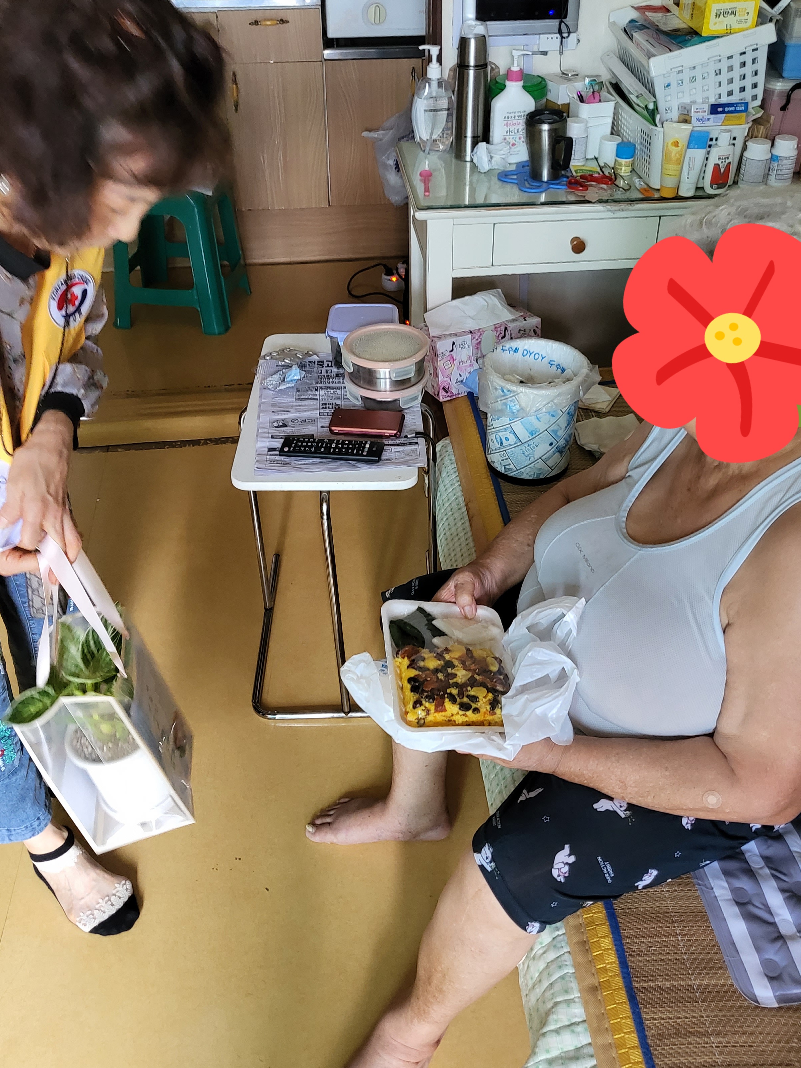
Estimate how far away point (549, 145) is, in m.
1.924
